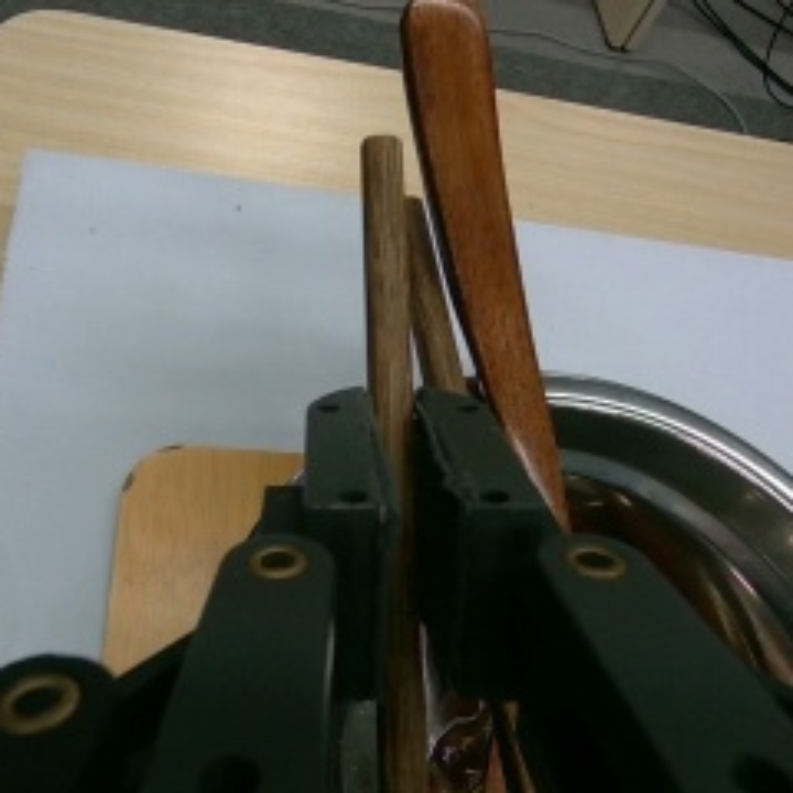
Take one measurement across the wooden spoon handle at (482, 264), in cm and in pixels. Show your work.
Physical span ≈ 1.2 cm
Opposite edges: (446, 271), (517, 259)
Apparent span = √((517 - 446)² + (271 - 259)²) = 72 px
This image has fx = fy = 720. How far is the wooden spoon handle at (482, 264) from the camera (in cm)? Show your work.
Distance = focal length × physical span / apparent span = 720 × 1.2 / 72 = 12.0 cm
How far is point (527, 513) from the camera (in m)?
0.078
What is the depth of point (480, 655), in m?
0.081
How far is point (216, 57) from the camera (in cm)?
27.5
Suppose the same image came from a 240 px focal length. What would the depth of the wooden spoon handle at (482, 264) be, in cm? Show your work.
Distance = focal length × physical span / apparent span = 240 × 1.2 / 72 = 4.0 cm
